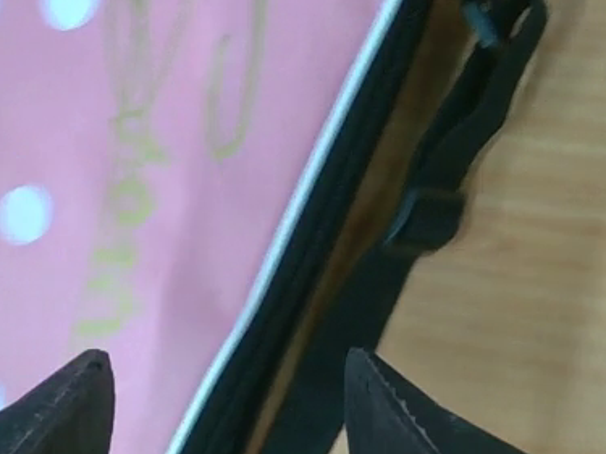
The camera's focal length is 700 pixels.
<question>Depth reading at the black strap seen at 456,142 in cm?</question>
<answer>18.1 centimeters</answer>
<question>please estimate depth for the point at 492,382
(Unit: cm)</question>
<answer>18.4 centimeters</answer>
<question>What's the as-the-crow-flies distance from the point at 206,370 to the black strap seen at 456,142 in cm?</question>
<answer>8.9 centimeters</answer>
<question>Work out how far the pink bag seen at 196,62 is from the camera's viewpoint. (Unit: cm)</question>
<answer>19.2 centimeters</answer>
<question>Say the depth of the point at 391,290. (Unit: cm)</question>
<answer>19.2 centimeters</answer>
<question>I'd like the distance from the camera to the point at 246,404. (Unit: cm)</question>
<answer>19.5 centimeters</answer>
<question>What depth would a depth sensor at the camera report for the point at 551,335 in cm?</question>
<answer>18.0 centimeters</answer>
